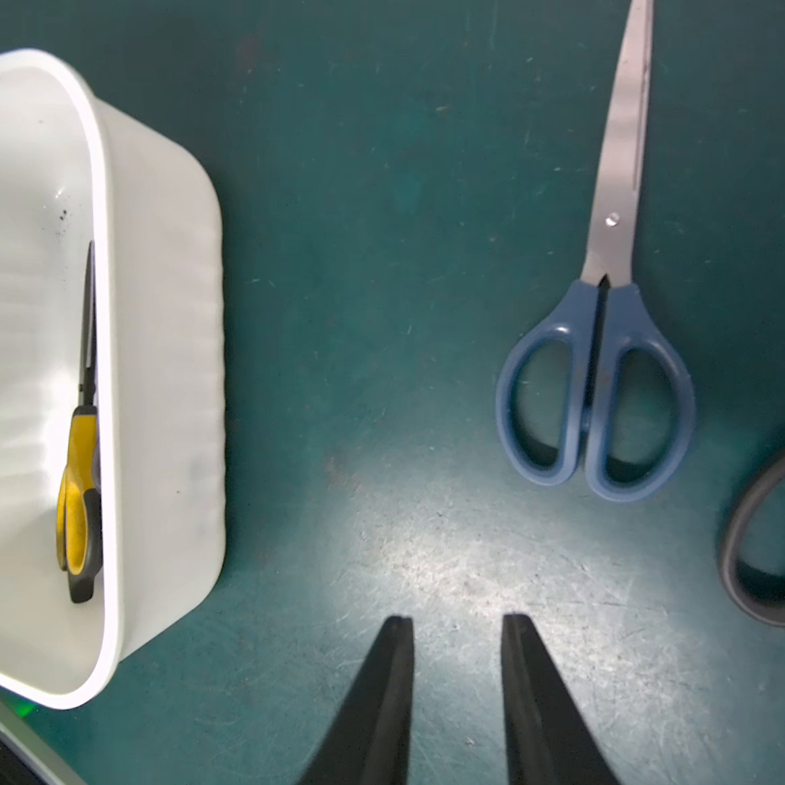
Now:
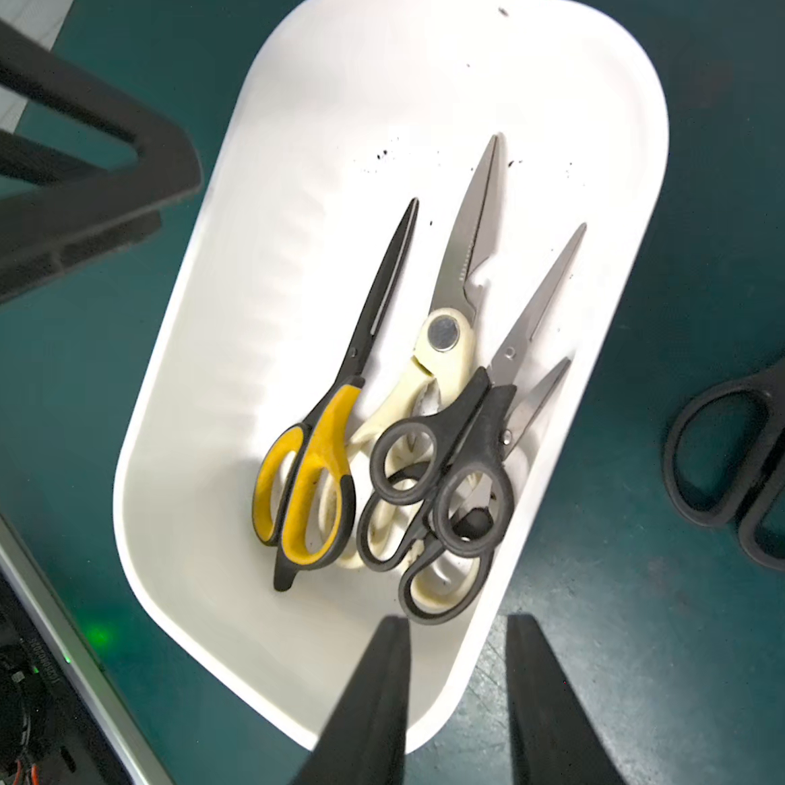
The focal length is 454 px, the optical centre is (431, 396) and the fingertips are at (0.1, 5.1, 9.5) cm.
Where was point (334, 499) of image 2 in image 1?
[84, 511]
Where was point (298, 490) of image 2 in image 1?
[71, 516]
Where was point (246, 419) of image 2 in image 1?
[36, 475]
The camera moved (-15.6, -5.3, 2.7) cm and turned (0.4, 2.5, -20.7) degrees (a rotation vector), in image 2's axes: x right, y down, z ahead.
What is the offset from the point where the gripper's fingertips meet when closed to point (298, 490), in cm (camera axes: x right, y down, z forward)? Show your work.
Same point in image 1: (71, 516)
Lens distortion: small
With the camera's turn undone = (71, 516) rotated by (-0.4, -2.5, 20.7) degrees = (17, 380)
Disparity in x = 17 - 298 = -281 px
Pixels from centre = 17 - 431 = -414 px
Depth = (focal length · move right - pixels from centre · move ahead) / disparity = (454 · (-15.6) - (-414) · 2.7) / (-281) = (-7082.4 - (-1117.8)) / (-281) = -5964.6 / (-281) = 21.2 cm
Right of the camera ≈ -6.2 cm
Down from the camera ≈ 4.1 cm
Offset = (right, down, depth) - fingertips = (-6.2, 4.1, 21.2) - (0.1, 5.1, 9.5) = (-6.3, -1.0, 11.7) cm
Between the fingers? no
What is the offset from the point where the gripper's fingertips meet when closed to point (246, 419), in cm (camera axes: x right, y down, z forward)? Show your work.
Same point in image 1: (36, 475)
Lens distortion: small
With the camera's turn undone = (36, 475) rotated by (-0.4, -2.5, 20.7) degrees = (-3, 327)
Disparity in x = -3 - 246 = -249 px
Pixels from centre = -3 - 431 = -434 px
Depth = (focal length · move right - pixels from centre · move ahead) / disparity = (454 · (-15.6) - (-434) · 2.7) / (-249) = (-7082.4 - (-1171.8)) / (-249) = -5910.6 / (-249) = 23.7 cm
Right of the camera = (x - centre x) · depth / focal length = (246 - 431) · 23.7 / 454 = -9.7 cm
Down from the camera = (y - centre y) · depth / focal length = (419 - 396) · 23.7 / 454 = 1.2 cm
Offset = (right, down, depth) - fingertips = (-9.7, 1.2, 23.7) - (0.1, 5.1, 9.5) = (-9.8, -3.9, 14.2) cm
Between the fingers? no
